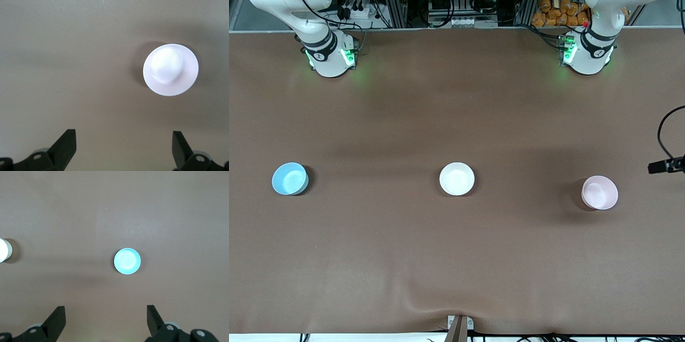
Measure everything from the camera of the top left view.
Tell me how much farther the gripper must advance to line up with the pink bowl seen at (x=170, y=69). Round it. 25 cm.
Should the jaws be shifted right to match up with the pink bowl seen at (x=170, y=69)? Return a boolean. True
